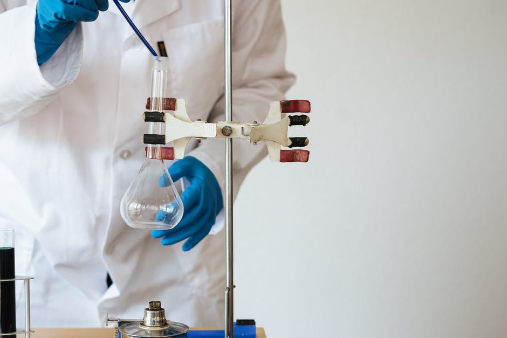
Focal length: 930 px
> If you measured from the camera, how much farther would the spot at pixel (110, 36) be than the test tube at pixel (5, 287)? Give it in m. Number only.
0.40
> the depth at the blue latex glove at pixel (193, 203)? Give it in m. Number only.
1.42
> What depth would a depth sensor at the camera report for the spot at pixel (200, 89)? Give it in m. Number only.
1.60
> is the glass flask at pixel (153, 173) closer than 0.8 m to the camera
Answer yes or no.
No
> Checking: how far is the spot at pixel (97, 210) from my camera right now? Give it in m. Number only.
1.56
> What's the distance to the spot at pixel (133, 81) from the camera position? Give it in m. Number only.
1.54
